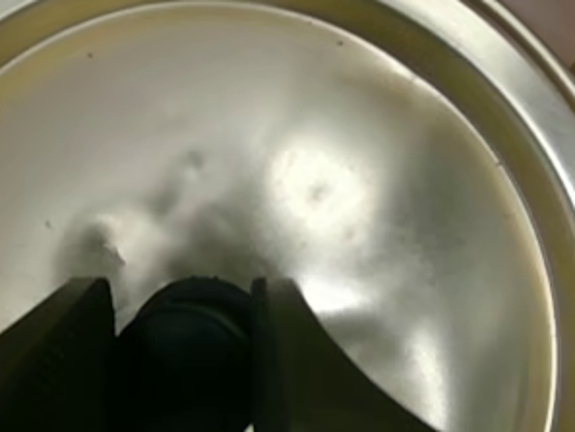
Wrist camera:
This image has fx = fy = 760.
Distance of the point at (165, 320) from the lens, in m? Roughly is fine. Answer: 0.12
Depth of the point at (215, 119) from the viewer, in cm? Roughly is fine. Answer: 14
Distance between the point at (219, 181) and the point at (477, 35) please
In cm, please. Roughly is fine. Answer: 6
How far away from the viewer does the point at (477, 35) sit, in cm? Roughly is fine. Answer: 14
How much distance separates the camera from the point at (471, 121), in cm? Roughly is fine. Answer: 14
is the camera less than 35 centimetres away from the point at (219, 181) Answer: yes
